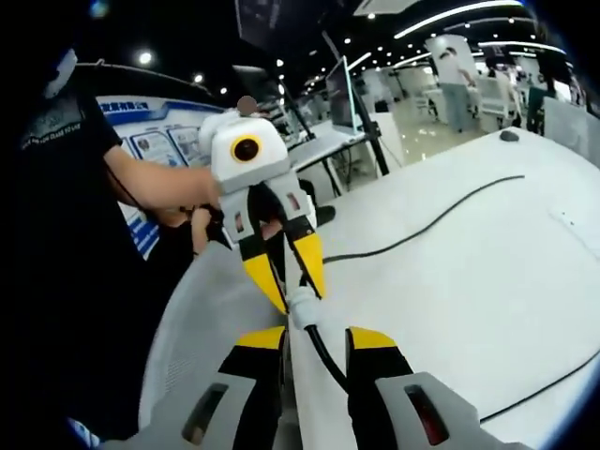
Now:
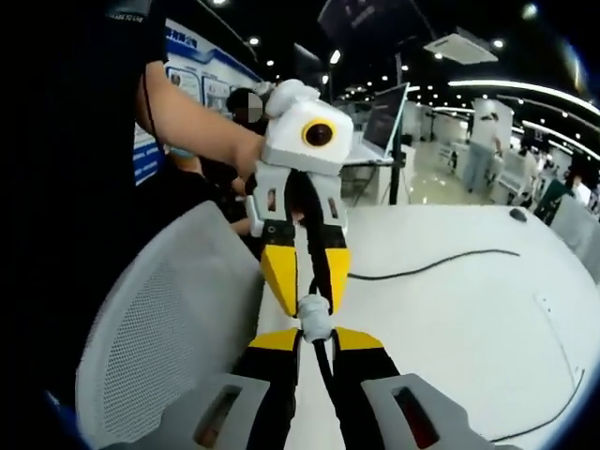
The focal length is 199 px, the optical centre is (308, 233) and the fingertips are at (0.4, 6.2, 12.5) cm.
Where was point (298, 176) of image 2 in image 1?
[256, 189]
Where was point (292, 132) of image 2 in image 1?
[224, 159]
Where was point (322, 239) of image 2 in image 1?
[291, 234]
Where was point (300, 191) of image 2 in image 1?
[259, 202]
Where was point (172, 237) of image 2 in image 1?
[189, 285]
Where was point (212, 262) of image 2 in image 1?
[238, 290]
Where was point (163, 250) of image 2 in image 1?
[185, 300]
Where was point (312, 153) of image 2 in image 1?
[253, 166]
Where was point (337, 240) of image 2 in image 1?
[304, 229]
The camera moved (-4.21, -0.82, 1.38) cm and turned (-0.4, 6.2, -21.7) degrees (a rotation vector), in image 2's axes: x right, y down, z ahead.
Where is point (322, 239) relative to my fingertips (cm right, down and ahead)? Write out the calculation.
In image 1: (291, 234)
Lens distortion: small
With the camera's turn undone = (291, 234) rotated by (0.4, -6.2, 21.7) degrees = (271, 222)
Shift in x = 271 − 322 = -51 px
Pixels from centre = 271 − 308 = -37 px
Depth = (focal length × move right − pixels from centre × move ahead) ÷ shift = (199 × (-4.21) − (-37) × 1.38) ÷ (-51) = (-837.79 − (-51.06)) ÷ (-51) = -786.73 ÷ (-51) = 15.4 cm
Right of the camera = (x − centre x) × depth ÷ focal length = (322 − 308) × 15.4 ÷ 199 = 1.1 cm
Down from the camera = (y − centre y) × depth ÷ focal length = (239 − 233) × 15.4 ÷ 199 = 0.5 cm
Offset = (right, down, depth) − fingertips = (1.1, 0.5, 15.4) − (0.4, 6.2, 12.5) = (0.7, -5.7, 2.9) cm
Between the fingers? no
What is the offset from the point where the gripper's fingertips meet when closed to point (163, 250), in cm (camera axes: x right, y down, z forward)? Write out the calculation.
In image 1: (185, 300)
Lens distortion: large, but it mostly cancels out here
With the camera's turn undone = (185, 300) rotated by (0.4, -6.2, 21.7) degrees = (136, 245)
Shift in x = 136 − 163 = -27 px
Pixels from centre = 136 − 308 = -172 px
Depth = (focal length × move right − pixels from centre × move ahead) ÷ shift = (199 × (-4.21) − (-172) × 1.38) ÷ (-27) = (-837.79 − (-237.36)) ÷ (-27) = -600.43 ÷ (-27) = 22.2 cm
Right of the camera ≈ -20.1 cm
Down from the camera ≈ 2.4 cm
Offset = (right, down, depth) − fingertips = (-20.1, 2.4, 22.2) − (0.4, 6.2, 12.5) = (-20.5, -3.8, 9.7) cm
Between the fingers? no
